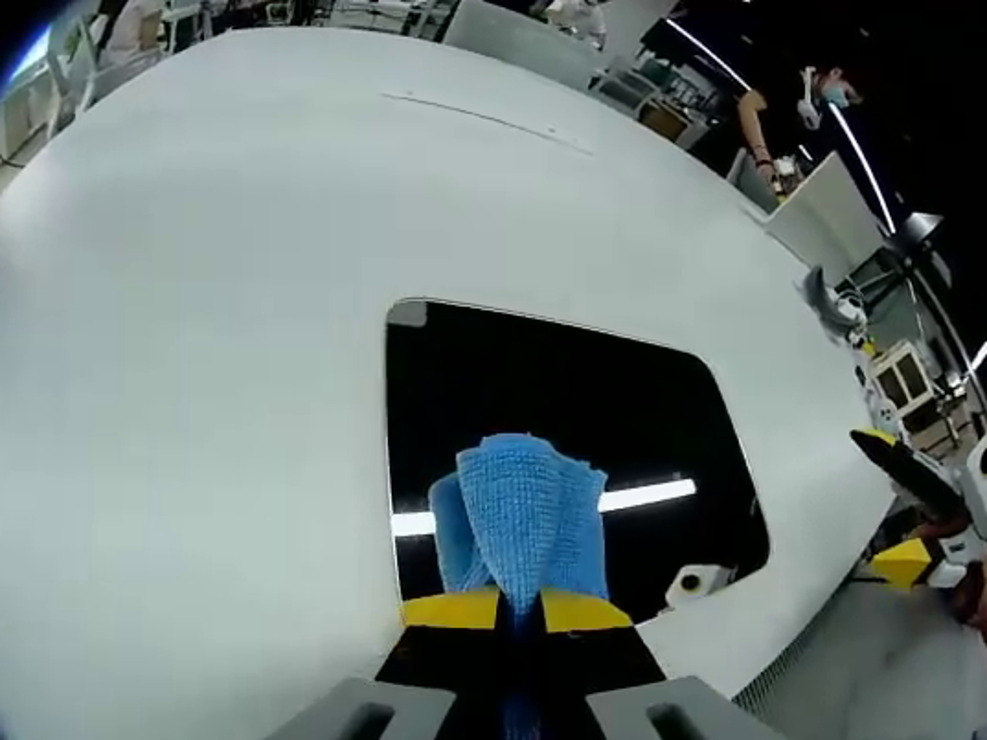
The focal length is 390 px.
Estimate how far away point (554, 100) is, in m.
0.576
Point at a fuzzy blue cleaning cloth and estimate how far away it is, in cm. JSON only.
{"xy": [519, 524], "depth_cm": 12.6}
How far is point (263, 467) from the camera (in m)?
0.121
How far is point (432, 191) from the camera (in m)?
0.236
